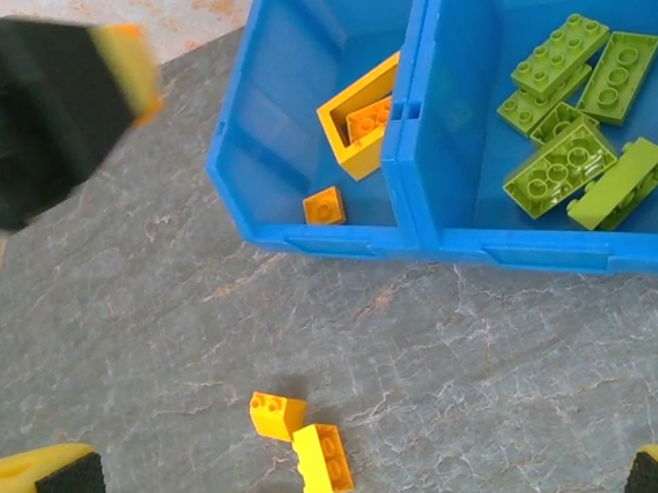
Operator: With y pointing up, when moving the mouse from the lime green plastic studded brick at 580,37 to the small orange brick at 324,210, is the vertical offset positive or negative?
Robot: Negative
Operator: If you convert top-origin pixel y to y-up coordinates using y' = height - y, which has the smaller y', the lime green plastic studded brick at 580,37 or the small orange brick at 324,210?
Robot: The small orange brick
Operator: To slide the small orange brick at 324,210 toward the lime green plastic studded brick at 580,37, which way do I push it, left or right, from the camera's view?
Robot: Right
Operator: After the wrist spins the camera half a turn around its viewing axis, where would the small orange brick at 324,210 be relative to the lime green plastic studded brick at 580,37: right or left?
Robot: Right
